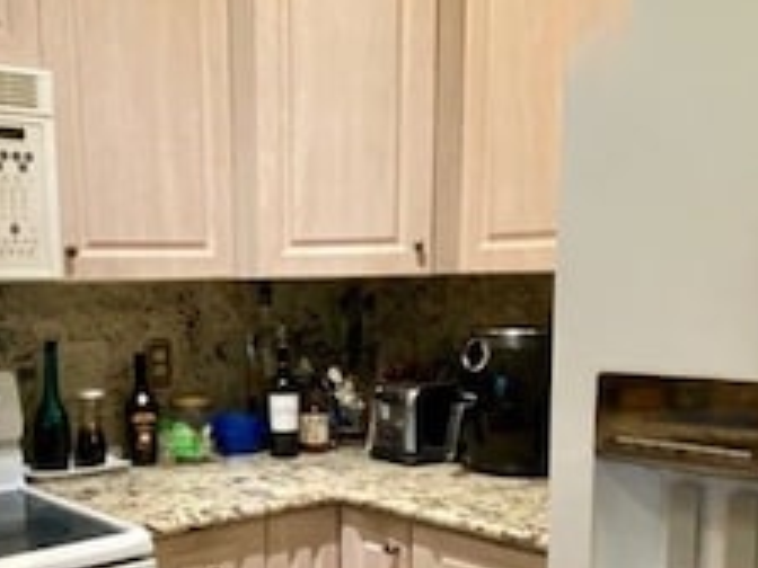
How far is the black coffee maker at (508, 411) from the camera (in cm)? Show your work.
Opposite edges: (507, 326), (500, 475)
Physical span ~ 31.8 cm
Span in the image = sqrt((507 - 500)**2 + (475 - 326)**2) = 149 px
Focal length ~ 980 px
Distance from the camera = focal length * physical span / span in the image = 980 * 31.8 / 149 = 209.2 cm
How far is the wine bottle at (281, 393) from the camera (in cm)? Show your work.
Opposite edges: (283, 343), (283, 458)
Physical span ~ 28.6 cm
Span in the image = 458 - 343 = 115 px
Distance from the camera = focal length * physical span / span in the image = 980 * 28.6 / 115 = 243.7 cm
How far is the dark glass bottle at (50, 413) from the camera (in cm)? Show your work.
Opposite edges: (50, 339), (49, 471)
Physical span ~ 30.5 cm
Span in the image = sqrt((50 - 49)**2 + (471 - 339)**2) = 132 px
Distance from the camera = focal length * physical span / span in the image = 980 * 30.5 / 132 = 226.4 cm
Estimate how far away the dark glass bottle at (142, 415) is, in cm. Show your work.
Opposite edges: (142, 351), (142, 467)
Physical span ~ 28.0 cm
Span in the image = 467 - 351 = 116 px
Distance from the camera = focal length * physical span / span in the image = 980 * 28.0 / 116 = 236.6 cm
